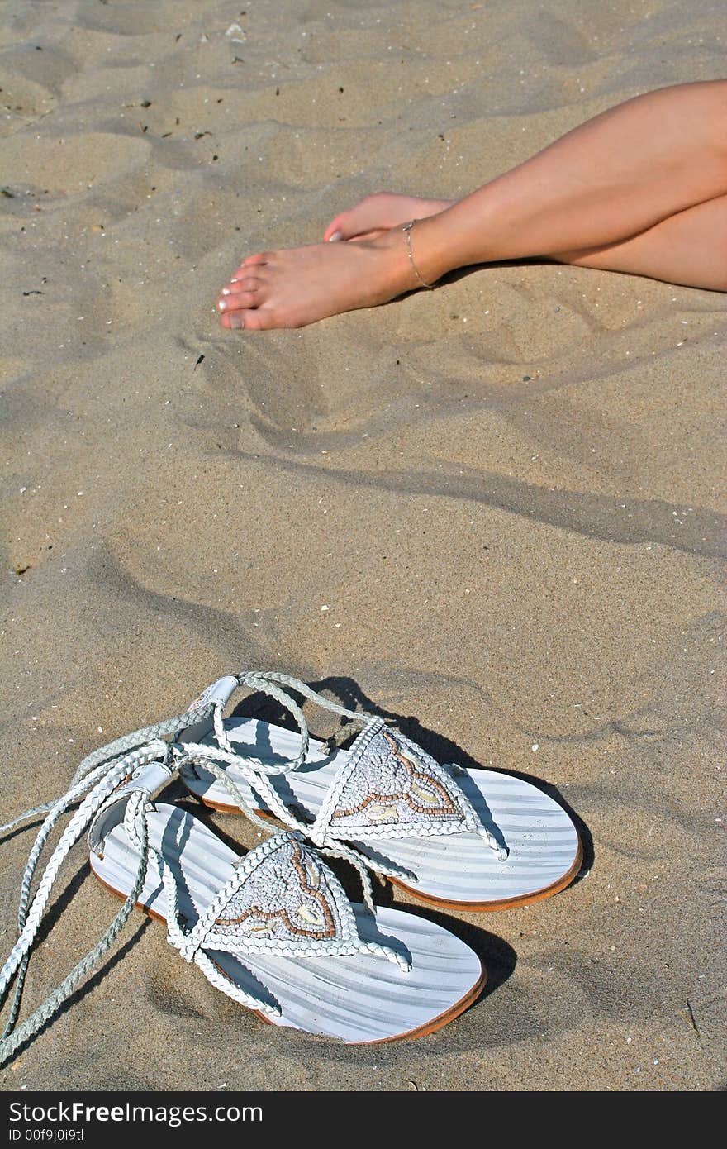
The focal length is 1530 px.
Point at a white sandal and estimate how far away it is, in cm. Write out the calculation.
Position in the image: (384, 802)
Endpoints: (187, 730), (573, 874)
Size in the image = sqrt((573 - 187)^2 + (874 - 730)^2) = 412 px
True size: about 24.2 cm
Depth = focal length * true size / size in the image = 1530 * 24.2 / 412 = 89.9 cm
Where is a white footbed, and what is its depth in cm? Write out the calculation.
Position in the image: (423, 856)
Endpoints: (185, 766), (571, 866)
Size in the image = sqrt((571 - 185)^2 + (866 - 766)^2) = 399 px
True size: about 23.3 cm
Depth = focal length * true size / size in the image = 1530 * 23.3 / 399 = 89.3 cm
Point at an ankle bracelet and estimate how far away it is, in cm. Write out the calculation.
Position in the image: (410, 254)
Endpoints: (406, 223), (427, 289)
Size in the image = sqrt((427 - 406)^2 + (289 - 223)^2) = 69 px
True size: about 6.0 cm
Depth = focal length * true size / size in the image = 1530 * 6.0 / 69 = 133.0 cm
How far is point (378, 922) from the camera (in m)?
0.86
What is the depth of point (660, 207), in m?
1.18
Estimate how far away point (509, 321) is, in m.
1.27
